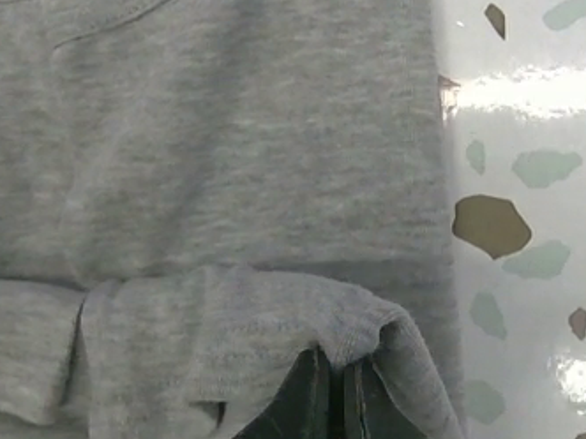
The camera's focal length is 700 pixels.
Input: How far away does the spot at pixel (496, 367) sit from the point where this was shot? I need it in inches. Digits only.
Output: 7.4
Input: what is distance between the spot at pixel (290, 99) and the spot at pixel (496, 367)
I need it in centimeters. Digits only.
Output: 9.3
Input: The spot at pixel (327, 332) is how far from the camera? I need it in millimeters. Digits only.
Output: 139
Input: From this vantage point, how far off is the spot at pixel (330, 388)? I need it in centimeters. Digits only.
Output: 12.1
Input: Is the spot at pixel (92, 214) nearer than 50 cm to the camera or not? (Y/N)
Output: Y
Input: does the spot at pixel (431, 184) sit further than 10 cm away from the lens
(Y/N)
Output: Y
